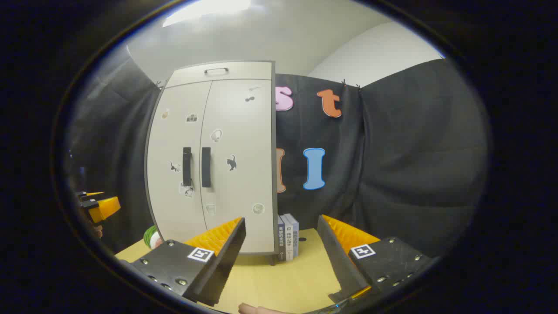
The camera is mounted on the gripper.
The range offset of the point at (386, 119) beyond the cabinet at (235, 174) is 28.4 cm.
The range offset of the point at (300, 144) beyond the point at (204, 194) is 50.2 cm.
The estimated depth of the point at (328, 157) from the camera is 97.5 cm.
